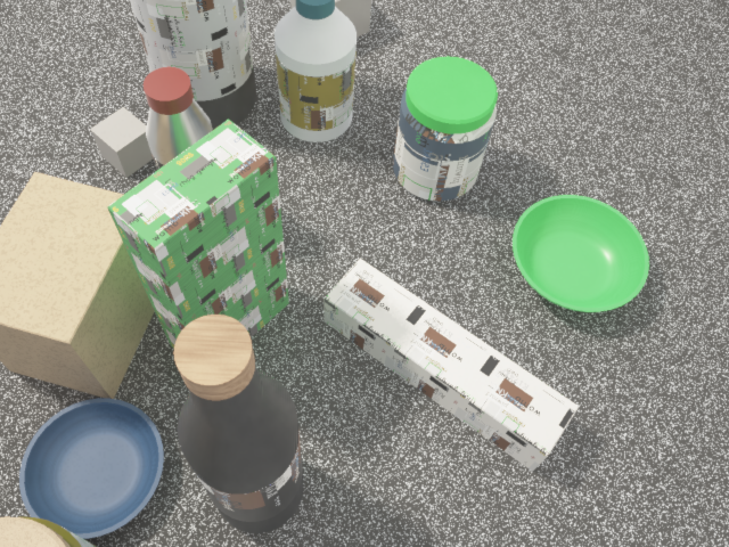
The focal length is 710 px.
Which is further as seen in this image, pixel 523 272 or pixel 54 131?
pixel 54 131

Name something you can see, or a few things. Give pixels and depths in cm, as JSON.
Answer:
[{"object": "box", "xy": [58, 290], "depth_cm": 43.0}, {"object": "bottle", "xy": [238, 426], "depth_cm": 31.3}, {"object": "jar", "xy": [443, 128], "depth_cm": 52.0}]

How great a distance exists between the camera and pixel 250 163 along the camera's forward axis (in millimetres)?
386

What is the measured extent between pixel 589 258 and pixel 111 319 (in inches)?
14.52

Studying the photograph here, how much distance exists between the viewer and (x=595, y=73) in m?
0.685

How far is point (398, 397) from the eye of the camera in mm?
512

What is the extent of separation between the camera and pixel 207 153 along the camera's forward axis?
1.273 feet

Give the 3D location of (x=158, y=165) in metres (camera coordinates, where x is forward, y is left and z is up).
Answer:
(0.503, 0.147, 0.077)

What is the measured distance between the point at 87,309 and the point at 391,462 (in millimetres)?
224

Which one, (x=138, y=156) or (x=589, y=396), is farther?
(x=138, y=156)

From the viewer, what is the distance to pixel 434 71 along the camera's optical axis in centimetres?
53.7

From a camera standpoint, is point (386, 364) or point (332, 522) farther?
point (386, 364)

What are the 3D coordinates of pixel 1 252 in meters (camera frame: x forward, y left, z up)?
(0.441, 0.227, 0.013)

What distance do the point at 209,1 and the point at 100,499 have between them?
1.160ft

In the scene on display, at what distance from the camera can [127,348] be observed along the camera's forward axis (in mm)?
500

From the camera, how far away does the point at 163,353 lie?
519mm

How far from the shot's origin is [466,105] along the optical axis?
1.711ft

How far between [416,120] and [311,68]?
0.305ft
